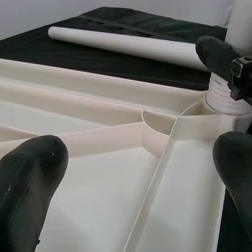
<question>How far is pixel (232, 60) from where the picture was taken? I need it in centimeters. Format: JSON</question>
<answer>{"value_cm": 18.8}</answer>
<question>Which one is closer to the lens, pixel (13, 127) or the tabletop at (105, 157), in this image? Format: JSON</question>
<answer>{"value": "tabletop at (105, 157)"}</answer>
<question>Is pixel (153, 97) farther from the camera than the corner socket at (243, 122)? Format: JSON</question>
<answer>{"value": true}</answer>
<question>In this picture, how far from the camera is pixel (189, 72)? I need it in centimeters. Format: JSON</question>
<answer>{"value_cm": 35.5}</answer>
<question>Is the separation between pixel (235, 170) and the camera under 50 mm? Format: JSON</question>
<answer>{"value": false}</answer>
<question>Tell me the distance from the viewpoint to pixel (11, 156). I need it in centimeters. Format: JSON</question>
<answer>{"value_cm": 7.6}</answer>
